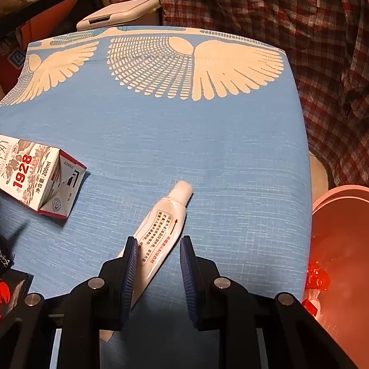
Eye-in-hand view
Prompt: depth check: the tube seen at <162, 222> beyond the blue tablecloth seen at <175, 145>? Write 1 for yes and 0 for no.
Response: 0

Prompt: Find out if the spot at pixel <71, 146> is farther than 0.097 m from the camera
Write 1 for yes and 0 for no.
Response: 1

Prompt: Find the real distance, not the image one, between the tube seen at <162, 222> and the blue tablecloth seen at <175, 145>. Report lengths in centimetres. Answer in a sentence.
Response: The straight-line distance between the tube seen at <162, 222> and the blue tablecloth seen at <175, 145> is 7.4 cm.

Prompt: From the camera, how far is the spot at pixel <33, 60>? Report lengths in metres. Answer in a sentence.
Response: The spot at pixel <33, 60> sits 0.297 m from the camera.

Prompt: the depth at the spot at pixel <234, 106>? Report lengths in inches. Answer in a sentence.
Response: The spot at pixel <234, 106> has a depth from the camera of 7.9 in.

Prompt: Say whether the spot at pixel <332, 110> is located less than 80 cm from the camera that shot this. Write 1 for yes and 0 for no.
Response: 1

